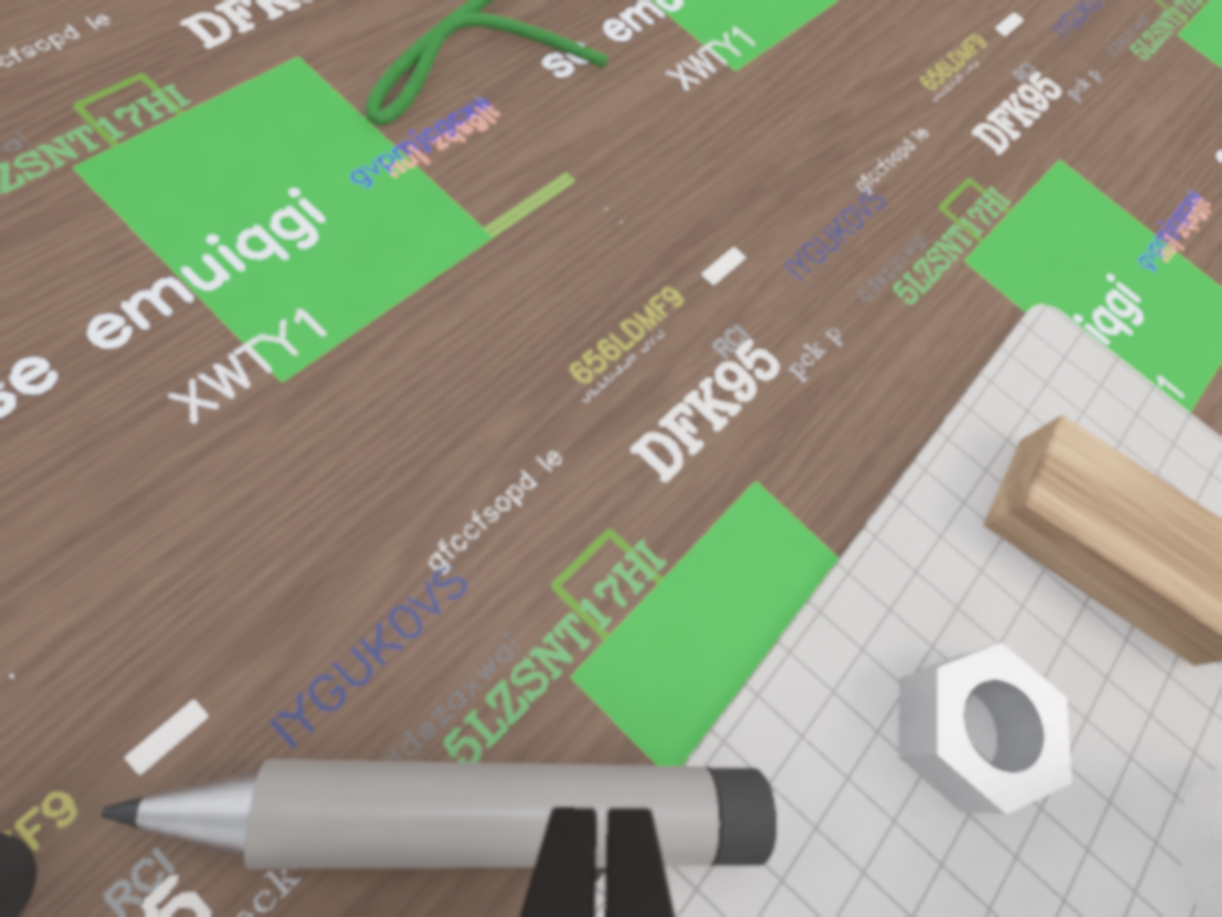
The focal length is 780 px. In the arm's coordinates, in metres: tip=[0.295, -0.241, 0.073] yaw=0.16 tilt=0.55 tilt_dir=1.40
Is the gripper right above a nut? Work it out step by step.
Nut: at (1012, 715)
Going straight down, the gripper lands at: (542, 831)
Gap right in the picture ~ 0.113 m
Gap up in the picture ~ 0.024 m
Picture right, in the arm's axes = (cos(yaw), sin(yaw)) = (cos(0.16), sin(0.16)) = (0.987, 0.159)
Picture up, in the arm's axes = (-sin(yaw), cos(yaw)) = (-0.159, 0.987)
Move = gap right * picture right + gap up * picture up = 0.113 * (0.987, 0.159) + 0.024 * (-0.159, 0.987) = (0.108, 0.042) m
New position = tip + move = (0.295, -0.241) + (0.108, 0.042) = (0.403, -0.199) m
Distance to move = sqrt(0.108**2 + 0.042**2) = 0.116 m
Lined up (within 0.02 m)? 0.116 >= 0.02, so no
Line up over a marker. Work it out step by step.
Marker: at (453, 812)
Going straight down, the gripper lands at: (542, 831)
Gap right in the picture ~ -0.017 m
Gap up in the picture ~ 0.003 m
Picture right, in the arm's axes = (cos(yaw), sin(yaw)) = (cos(0.16), sin(0.16)) = (0.987, 0.159)
Picture up, in the arm's axes = (-sin(yaw), cos(yaw)) = (-0.159, 0.987)
Move = gap right * picture right + gap up * picture up = -0.017 * (0.987, 0.159) + 0.003 * (-0.159, 0.987) = (-0.017, 0.000) m
New position = tip + move = (0.295, -0.241) + (-0.017, 0.000) = (0.278, -0.241) m
Distance to move = sqrt((-0.017)**2 + 0.000**2) = 0.017 m
Lined up before the move (within 0.02 m)? 0.017 < 0.02, so yes
